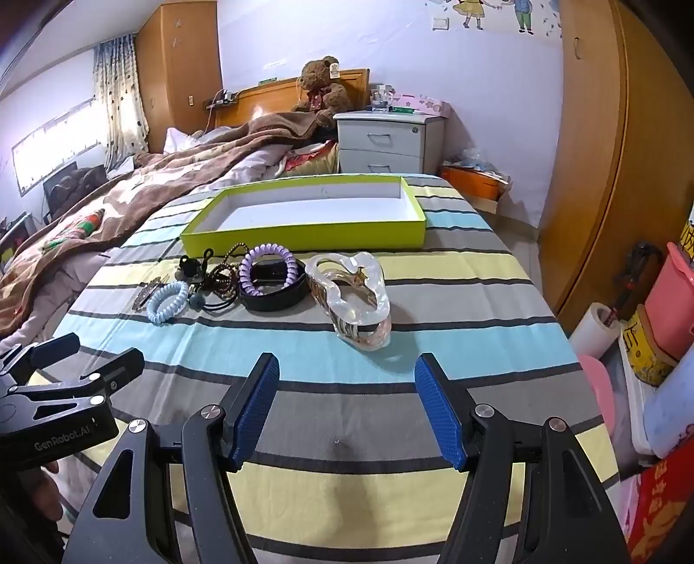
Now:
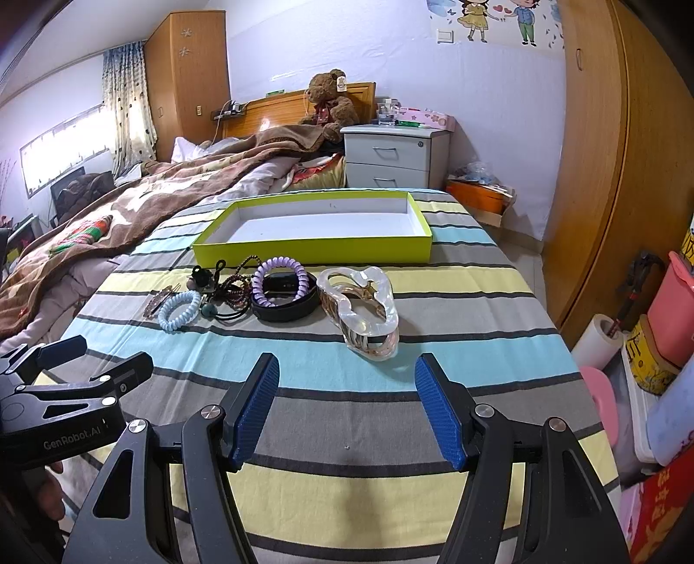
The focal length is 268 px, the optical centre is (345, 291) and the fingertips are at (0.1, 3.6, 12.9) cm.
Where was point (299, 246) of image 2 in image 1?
[290, 232]
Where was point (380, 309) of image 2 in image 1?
[371, 297]
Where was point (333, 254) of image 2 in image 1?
[324, 240]
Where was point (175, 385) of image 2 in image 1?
[162, 379]
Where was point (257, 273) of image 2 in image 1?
[245, 262]
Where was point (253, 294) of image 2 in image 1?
[241, 283]
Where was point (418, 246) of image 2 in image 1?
[412, 231]
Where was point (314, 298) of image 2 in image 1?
[303, 286]
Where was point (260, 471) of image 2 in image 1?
[248, 466]
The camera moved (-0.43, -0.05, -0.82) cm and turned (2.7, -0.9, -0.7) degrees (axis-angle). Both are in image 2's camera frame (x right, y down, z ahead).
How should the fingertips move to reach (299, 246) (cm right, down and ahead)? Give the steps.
Same point in image 1: (290, 232)
Lens distortion: small
Without the rotation = (290, 232) rotated by (-2.7, 0.9, 0.7) degrees = (295, 245)
Disparity in x = 295 − 299 = -4 px, too small to triangulate
Depth by eye ≈ 27.4 cm
Right of the camera = (x − centre x) × depth / focal length = (299 − 345) × 27.4 / 268 = -4.7 cm
Down from the camera = (y − centre y) × depth / focal length = (246 − 291) × 27.4 / 268 = -4.6 cm
From the fingertips = (right, down, depth) − fingertips = (-4.7, -4.6, 27.4) − (0.1, 3.6, 12.9) = (-4.8, -8.2, 14.5) cm
Between the fingers? no
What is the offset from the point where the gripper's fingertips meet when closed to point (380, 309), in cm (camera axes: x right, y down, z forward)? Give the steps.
Same point in image 1: (371, 297)
Lens distortion: small
Without the rotation = (371, 297) rotated by (-2.7, 0.9, 0.7) degrees = (375, 310)
Disparity in x = 375 − 380 = -5 px, too small to triangulate
Depth by eye ≈ 21.6 cm
Right of the camera = (x − centre x) × depth / focal length = (380 − 345) × 21.6 / 268 = 2.8 cm
Down from the camera = (y − centre y) × depth / focal length = (309 − 291) × 21.6 / 268 = 1.5 cm
From the fingertips = (right, down, depth) − fingertips = (2.8, 1.5, 21.6) − (0.1, 3.6, 12.9) = (2.7, -2.1, 8.7) cm
Between the fingers? no
